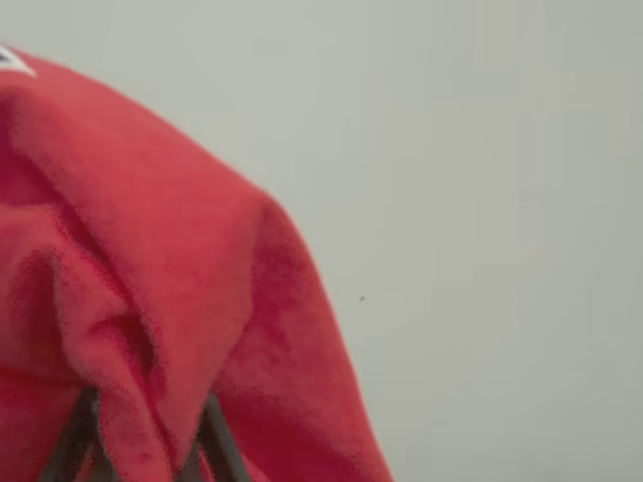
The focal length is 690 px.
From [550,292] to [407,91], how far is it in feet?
0.872

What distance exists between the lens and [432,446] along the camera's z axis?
0.668 metres

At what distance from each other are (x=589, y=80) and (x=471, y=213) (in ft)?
0.511

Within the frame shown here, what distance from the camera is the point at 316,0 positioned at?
494mm

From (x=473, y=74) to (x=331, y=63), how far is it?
0.133 m

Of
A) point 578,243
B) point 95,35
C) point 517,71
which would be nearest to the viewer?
point 95,35

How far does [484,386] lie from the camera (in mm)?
687

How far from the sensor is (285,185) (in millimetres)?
507

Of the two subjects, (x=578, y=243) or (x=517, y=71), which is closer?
(x=517, y=71)

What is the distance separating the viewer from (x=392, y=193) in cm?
56.7

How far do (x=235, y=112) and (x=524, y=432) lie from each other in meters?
0.473

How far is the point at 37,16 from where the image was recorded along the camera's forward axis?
38.8cm

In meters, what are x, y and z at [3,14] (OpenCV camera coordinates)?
(-0.178, -0.130, 0.376)

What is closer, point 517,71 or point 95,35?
point 95,35

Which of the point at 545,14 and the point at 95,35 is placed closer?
the point at 95,35

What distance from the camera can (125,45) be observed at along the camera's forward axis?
0.422 m

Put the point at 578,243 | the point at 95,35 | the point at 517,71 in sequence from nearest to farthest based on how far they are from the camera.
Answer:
the point at 95,35 < the point at 517,71 < the point at 578,243

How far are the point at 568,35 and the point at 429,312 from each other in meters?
0.249

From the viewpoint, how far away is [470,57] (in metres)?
0.585

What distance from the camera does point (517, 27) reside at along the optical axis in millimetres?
605

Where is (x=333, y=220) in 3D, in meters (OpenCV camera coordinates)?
(0.006, -0.015, 0.539)

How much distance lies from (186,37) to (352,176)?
0.543 ft

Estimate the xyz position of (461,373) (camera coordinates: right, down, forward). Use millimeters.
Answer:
(127, 124, 664)
